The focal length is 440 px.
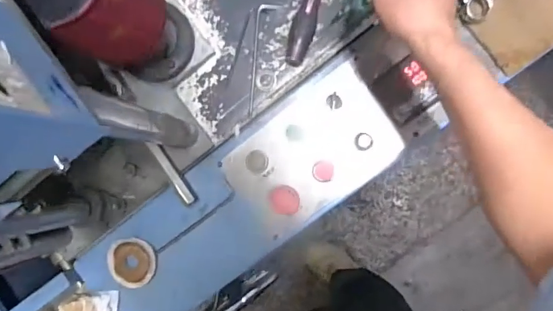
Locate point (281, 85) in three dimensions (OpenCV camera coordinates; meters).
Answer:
(0.005, -0.095, 0.622)

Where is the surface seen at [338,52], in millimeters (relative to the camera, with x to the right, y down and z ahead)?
(80, -138, 618)

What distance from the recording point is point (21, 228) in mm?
447

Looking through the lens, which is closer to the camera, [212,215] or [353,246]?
[212,215]

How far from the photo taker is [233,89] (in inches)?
24.71

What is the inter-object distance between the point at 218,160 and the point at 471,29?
1.215ft

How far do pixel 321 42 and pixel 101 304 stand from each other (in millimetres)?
484

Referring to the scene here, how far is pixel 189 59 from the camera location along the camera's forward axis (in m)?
0.61

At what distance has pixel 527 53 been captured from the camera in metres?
0.61

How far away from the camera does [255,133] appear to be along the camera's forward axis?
2.060 feet

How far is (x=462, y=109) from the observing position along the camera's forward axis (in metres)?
0.40

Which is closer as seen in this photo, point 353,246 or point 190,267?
point 190,267

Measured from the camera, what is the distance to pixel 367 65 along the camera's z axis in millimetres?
627

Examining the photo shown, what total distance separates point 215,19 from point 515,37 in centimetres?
39.7

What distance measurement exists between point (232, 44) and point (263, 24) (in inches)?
2.00

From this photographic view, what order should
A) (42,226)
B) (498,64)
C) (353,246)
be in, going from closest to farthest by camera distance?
1. (42,226)
2. (498,64)
3. (353,246)

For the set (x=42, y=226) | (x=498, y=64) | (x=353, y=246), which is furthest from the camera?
(x=353, y=246)

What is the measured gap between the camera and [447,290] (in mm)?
1269

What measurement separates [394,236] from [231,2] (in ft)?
2.96

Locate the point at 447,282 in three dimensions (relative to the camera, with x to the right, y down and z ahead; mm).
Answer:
(479, 364, 1272)

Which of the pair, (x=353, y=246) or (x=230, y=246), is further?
(x=353, y=246)

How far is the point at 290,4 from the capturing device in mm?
621

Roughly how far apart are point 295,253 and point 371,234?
0.742 feet
